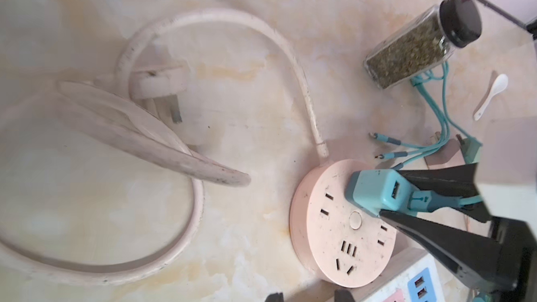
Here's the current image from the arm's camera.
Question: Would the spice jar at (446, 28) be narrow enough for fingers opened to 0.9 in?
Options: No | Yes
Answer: No

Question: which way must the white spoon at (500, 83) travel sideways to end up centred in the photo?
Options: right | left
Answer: left

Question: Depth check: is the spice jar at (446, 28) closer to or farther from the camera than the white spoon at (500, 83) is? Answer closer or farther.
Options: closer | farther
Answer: closer

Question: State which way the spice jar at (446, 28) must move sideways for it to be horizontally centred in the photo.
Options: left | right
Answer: left

